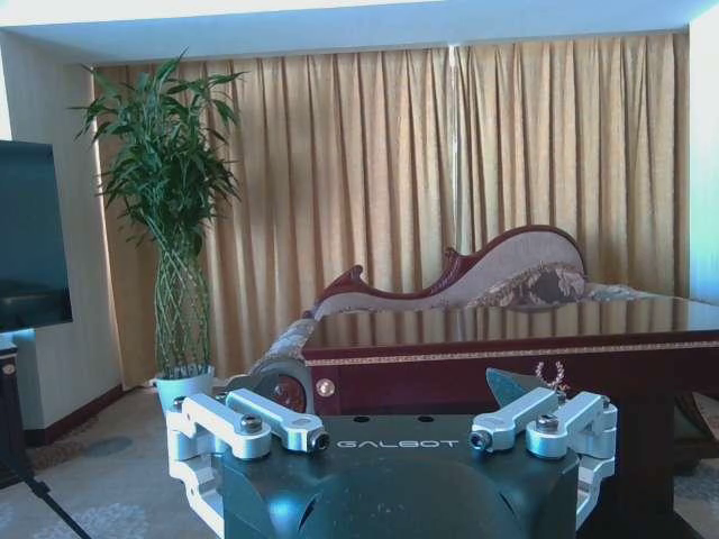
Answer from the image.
Can you see whether point (x=78, y=301) or point (x=617, y=522) is farther from the camera?
Answer: point (x=78, y=301)
What's the range from the camera to point (x=530, y=230) in m? Roughly is fine.
Answer: about 2.6 m
Going by depth from the camera, is point (x=123, y=183) the nearer one relative to point (x=75, y=252)?
Answer: yes
